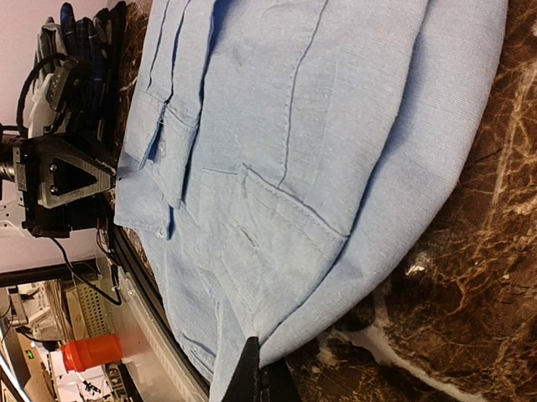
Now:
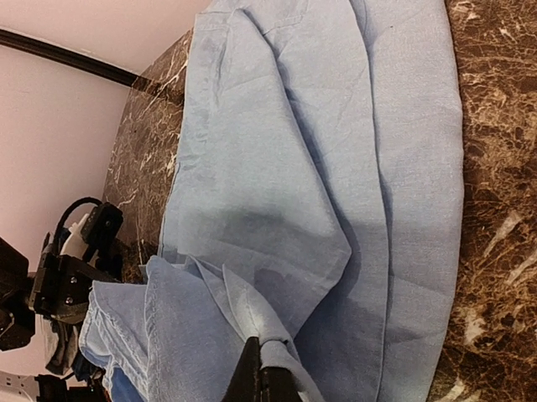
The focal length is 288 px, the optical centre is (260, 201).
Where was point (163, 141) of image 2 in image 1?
out of view
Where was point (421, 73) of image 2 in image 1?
out of view
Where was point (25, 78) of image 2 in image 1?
out of view
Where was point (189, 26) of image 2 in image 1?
out of view
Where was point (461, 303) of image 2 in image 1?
on the gripper
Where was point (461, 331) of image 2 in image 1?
on the gripper
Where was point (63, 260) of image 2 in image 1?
moved
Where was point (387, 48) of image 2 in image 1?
out of view
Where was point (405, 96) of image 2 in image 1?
out of view
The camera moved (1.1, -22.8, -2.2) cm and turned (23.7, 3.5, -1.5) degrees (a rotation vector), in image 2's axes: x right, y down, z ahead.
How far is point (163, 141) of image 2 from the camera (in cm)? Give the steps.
In image 1: out of view, so can't triangulate
Estimated depth ≈ 36.7 cm
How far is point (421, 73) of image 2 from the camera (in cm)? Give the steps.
In image 1: out of view, so can't triangulate
Estimated depth ≈ 11.7 cm
